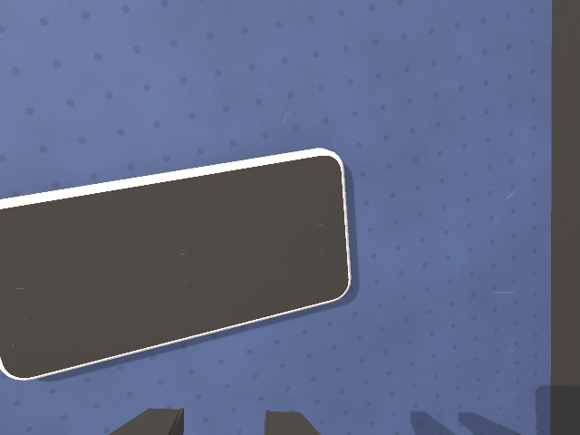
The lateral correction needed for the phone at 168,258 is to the left.
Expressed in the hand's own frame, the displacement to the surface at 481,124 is 10.6 centimetres to the right, 6.3 centimetres up and 15.0 centimetres forward.
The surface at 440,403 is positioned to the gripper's right.
